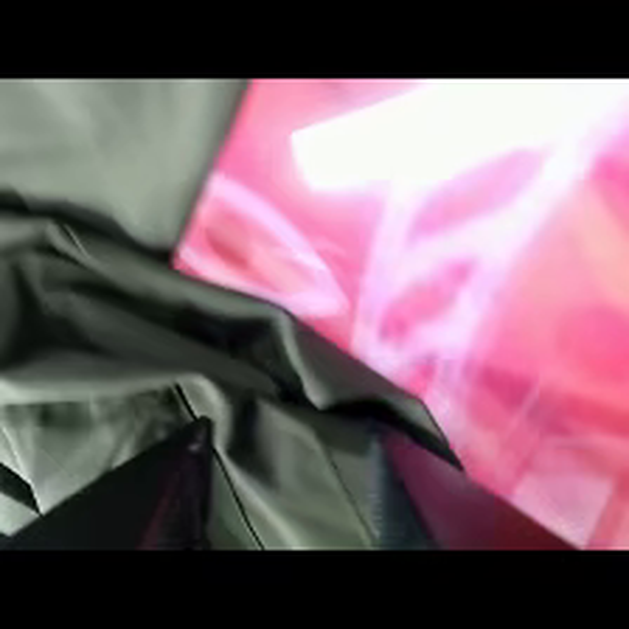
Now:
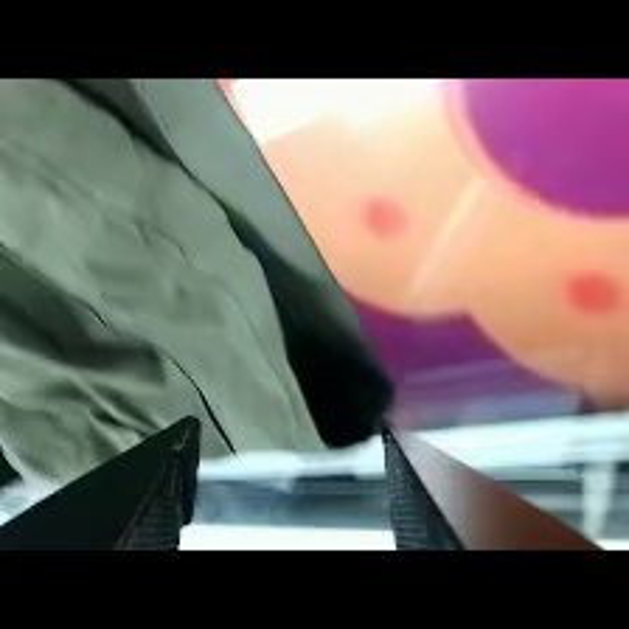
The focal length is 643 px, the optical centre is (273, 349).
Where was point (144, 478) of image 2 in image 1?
on the gripper
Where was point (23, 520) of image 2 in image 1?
on the gripper
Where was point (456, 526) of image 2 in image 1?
on the gripper
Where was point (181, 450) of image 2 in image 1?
on the gripper
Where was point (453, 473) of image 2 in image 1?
on the gripper
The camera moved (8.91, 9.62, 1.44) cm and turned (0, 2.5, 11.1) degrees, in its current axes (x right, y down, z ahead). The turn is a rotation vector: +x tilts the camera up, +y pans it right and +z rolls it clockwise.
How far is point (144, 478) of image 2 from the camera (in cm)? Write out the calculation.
Match in image 1: it moves with the camera, so can't triangulate
Depth by eye ≈ 12.5 cm
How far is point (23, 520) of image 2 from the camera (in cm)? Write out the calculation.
Match in image 1: it moves with the camera, so can't triangulate
Depth by eye ≈ 10.6 cm
